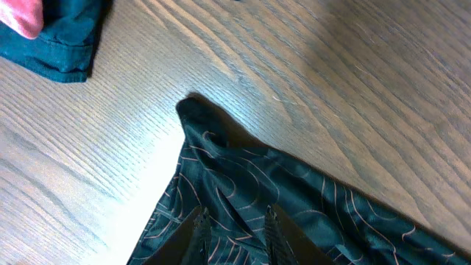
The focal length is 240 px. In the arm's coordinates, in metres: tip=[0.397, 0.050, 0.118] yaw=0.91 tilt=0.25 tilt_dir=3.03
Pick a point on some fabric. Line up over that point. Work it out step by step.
Fabric: at (232, 179)
Going straight down, the gripper lands at: (254, 135)
Offset right in the picture ≈ -0.017 m
Offset up in the picture ≈ -0.036 m
Picture right, in the arm's axes = (cos(yaw), sin(yaw)) = (cos(0.91), sin(0.91)) = (0.614, 0.790)
Picture up, in the arm's axes = (-sin(yaw), cos(yaw)) = (-0.790, 0.614)
Move = offset right * picture right + offset up * picture up = -0.017 * (0.614, 0.790) + (-0.036) * (-0.790, 0.614) = (0.018, -0.036) m
Goal = tip + move = (0.397, 0.050) + (0.018, -0.036) = (0.415, 0.014) m
Length of the move = sqrt(0.018^2 + (-0.036)^2) = 0.040 m
Already lined up (within 0.02 m)? 0.040 >= 0.02, so no
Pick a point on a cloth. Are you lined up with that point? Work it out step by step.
Cloth: at (18, 19)
Going straight down, the gripper lands at: (254, 135)
Offset right in the picture ≈ -0.154 m
Offset up in the picture ≈ 0.088 m
Picture right, in the arm's axes = (cos(yaw), sin(yaw)) = (cos(0.91), sin(0.91)) = (0.614, 0.790)
Picture up, in the arm's axes = (-sin(yaw), cos(yaw)) = (-0.790, 0.614)
Move = offset right * picture right + offset up * picture up = -0.154 * (0.614, 0.790) + 0.088 * (-0.790, 0.614) = (-0.164, -0.068) m
Goal = tip + move = (0.397, 0.050) + (-0.164, -0.068) = (0.233, -0.018) m
Length of the move = sqrt((-0.164)^2 + (-0.068)^2) = 0.178 m
Lined up (within 0.02 m)? 0.178 >= 0.02, so no
